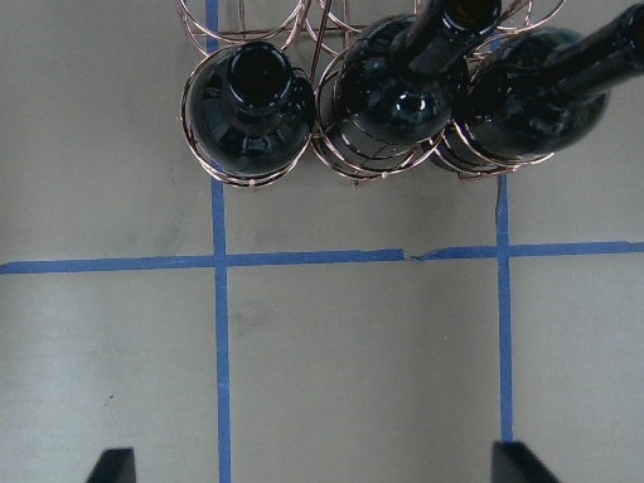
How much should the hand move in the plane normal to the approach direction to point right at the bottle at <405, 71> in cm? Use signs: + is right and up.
5.8, 13.2
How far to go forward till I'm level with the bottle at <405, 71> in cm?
14.7
